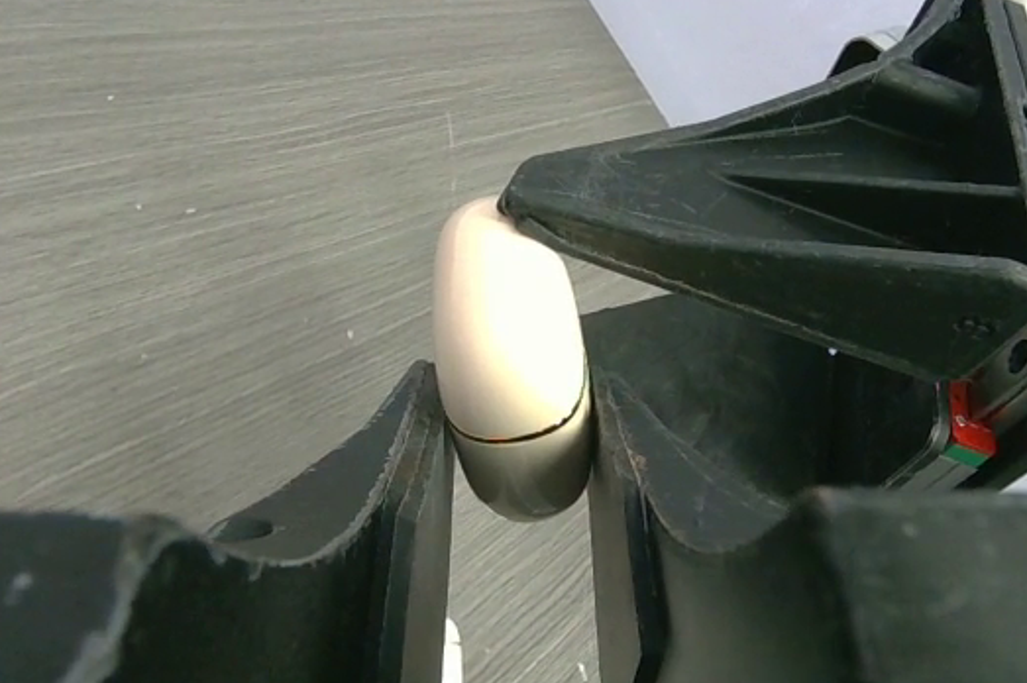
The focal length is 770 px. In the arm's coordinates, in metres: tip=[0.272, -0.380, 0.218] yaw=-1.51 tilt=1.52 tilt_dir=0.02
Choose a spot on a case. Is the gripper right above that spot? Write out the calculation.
Case: pixel (513, 344)
Spot straight below the gripper: (520, 390)
Gap right in the picture ≈ -0.022 m
Gap up in the picture ≈ -0.014 m (measured parallel to the ground, though from here the point appears above the landing spot)
Picture right, in the arm's axes = (cos(yaw), sin(yaw)) = (cos(-1.51), sin(-1.51)) = (0.061, -0.998)
Picture up, in the arm's axes = (-sin(yaw), cos(yaw)) = (0.998, 0.061)
Move = gap right · picture right + gap up · picture up = -0.022 · (0.061, -0.998) + (-0.014) · (0.998, 0.061) = (-0.015, 0.021) m
Target = tip + move = (0.272, -0.380) + (-0.015, 0.021) = (0.257, -0.359) m
Length of the move = √((-0.015)² + 0.021²) = 0.026 m
Lined up (within 0.02 m)? 0.026 ≥ 0.02, so no
